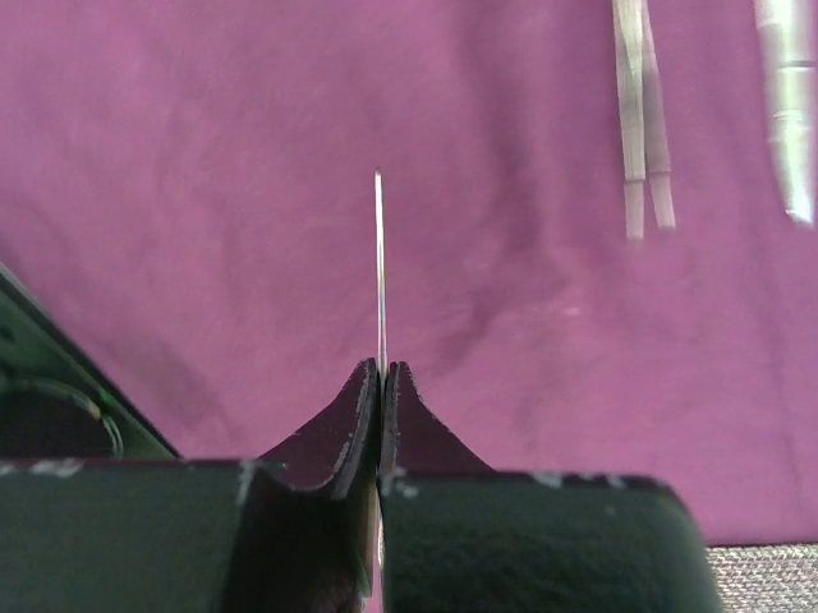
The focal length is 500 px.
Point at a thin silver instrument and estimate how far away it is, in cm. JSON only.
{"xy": [646, 152], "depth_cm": 18.9}
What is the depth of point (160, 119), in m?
0.181
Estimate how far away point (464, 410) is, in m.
0.256
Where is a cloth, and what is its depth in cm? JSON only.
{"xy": [194, 146], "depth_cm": 18.6}
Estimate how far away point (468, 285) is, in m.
0.218
